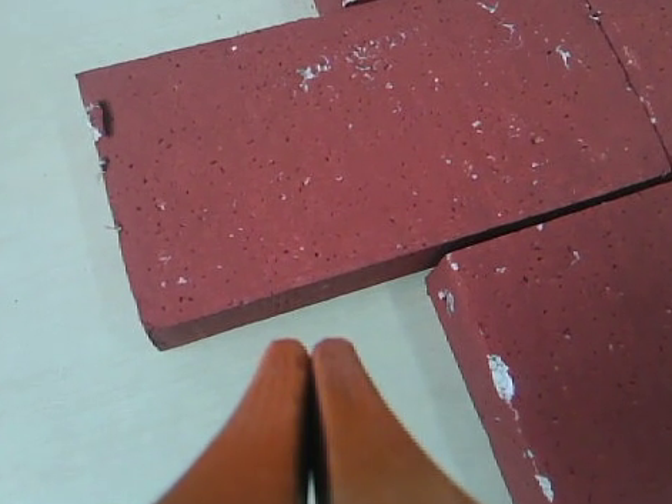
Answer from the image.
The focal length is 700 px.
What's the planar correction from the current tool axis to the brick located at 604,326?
right 12 centimeters, down 7 centimeters
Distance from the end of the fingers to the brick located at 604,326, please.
20 centimeters
